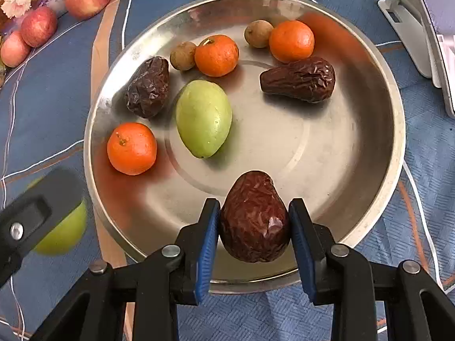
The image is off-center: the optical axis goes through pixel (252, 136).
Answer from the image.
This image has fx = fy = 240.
[request] If the camera's axes are x right, y down, z forward, what are the coordinates of the wrinkled brown date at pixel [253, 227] relative to the camera, in cm?
[reply] [0.1, 3.6, 9.9]
